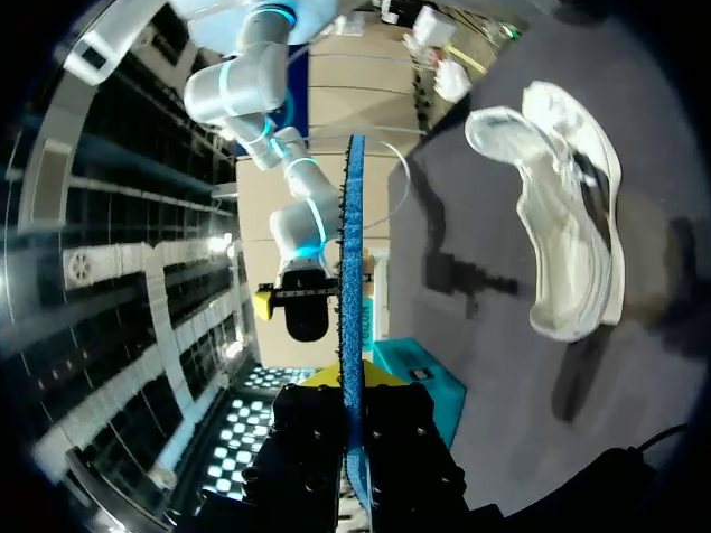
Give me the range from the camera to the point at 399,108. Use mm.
2061 mm
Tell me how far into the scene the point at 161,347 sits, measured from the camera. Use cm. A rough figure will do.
370 cm
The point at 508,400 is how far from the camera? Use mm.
290 mm
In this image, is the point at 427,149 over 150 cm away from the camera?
no
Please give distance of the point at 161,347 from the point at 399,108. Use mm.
6081 mm
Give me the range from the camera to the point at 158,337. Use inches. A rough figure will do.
144 in
